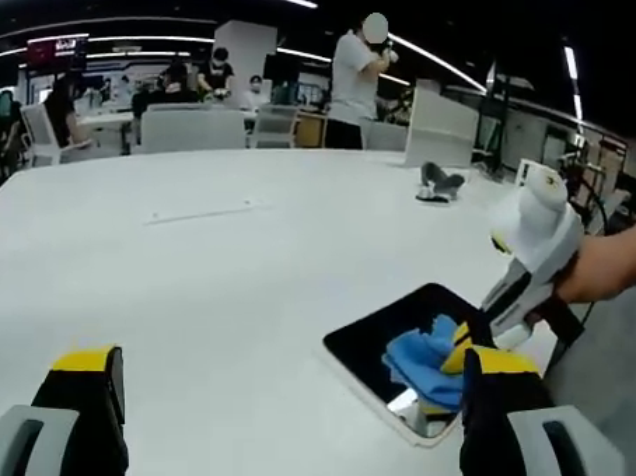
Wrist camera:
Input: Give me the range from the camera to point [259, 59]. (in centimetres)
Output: 436.8 centimetres.
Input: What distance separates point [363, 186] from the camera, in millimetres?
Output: 923 millimetres.
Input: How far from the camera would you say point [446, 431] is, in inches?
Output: 8.3 inches.
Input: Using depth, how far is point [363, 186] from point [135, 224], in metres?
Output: 0.671 metres.
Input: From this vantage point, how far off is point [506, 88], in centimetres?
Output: 173.0 centimetres.
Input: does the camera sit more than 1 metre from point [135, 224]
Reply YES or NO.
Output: NO.
